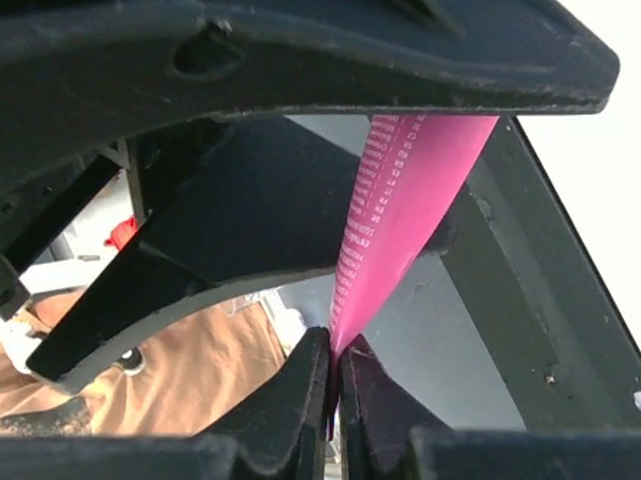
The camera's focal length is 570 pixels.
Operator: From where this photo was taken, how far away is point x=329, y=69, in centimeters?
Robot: 8 cm.
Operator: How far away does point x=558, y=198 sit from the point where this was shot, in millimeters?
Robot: 365 mm.
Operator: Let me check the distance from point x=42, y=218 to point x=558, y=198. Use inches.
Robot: 12 in.
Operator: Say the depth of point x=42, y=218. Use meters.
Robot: 0.14 m.
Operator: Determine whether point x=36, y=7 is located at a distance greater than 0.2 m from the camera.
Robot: No.
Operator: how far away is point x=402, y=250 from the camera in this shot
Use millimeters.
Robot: 123 mm.
